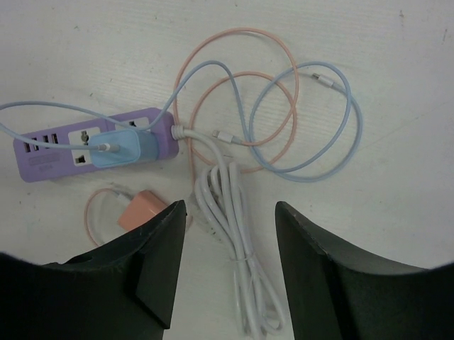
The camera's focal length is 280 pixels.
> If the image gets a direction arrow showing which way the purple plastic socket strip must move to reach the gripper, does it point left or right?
right
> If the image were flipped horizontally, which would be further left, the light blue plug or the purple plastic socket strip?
the light blue plug
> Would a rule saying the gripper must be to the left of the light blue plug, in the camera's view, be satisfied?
no
